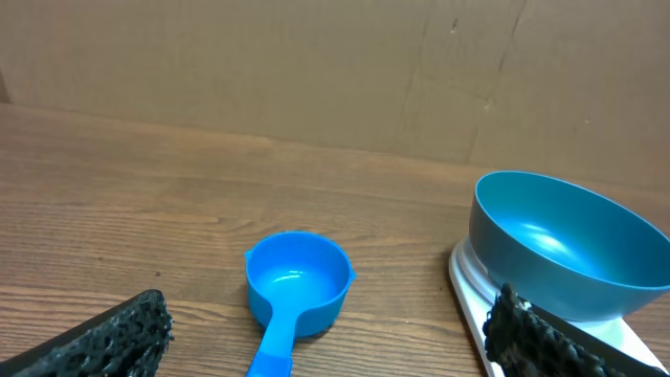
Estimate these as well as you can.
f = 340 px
With the blue bowl seen at (572, 241) as the reference, is the small blue scoop seen at (294, 288) to its left or right in the image?

left

With a forward move of 10 centimeters, do the fingertips end up short of where they'd be level with the small blue scoop seen at (294, 288)?

yes

